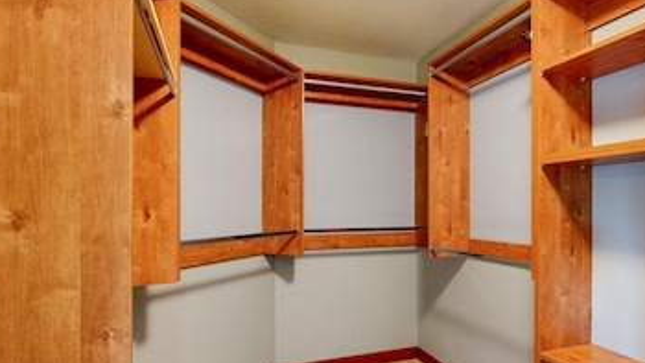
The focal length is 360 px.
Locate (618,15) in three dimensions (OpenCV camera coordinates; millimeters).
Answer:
(1227, -674, 1497)

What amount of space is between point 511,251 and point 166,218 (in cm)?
179

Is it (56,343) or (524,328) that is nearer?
(56,343)

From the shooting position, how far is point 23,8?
25.5 inches

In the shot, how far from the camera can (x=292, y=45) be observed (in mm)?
2705

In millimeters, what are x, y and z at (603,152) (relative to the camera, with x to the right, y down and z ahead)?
(993, -96, 1247)

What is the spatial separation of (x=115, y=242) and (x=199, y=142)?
1.42 m

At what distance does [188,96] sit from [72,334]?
1505 mm

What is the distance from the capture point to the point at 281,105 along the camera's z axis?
2.41m

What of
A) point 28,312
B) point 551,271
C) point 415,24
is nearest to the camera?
point 28,312

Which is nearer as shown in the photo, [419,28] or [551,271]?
[551,271]

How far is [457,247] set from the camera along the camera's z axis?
231cm

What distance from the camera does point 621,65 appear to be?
143cm

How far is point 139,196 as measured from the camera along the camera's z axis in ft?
4.90

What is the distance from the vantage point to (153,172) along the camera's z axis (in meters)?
1.52

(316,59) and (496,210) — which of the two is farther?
(316,59)

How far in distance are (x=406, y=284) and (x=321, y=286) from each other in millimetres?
706

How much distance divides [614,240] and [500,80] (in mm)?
1090

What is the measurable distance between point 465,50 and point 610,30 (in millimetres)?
650

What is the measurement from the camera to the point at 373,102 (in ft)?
9.13

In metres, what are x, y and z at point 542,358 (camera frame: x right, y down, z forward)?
(0.93, 0.75, 1.43)

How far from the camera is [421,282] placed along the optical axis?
284cm

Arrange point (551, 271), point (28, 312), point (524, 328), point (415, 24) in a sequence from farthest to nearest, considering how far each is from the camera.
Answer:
1. point (415, 24)
2. point (524, 328)
3. point (551, 271)
4. point (28, 312)
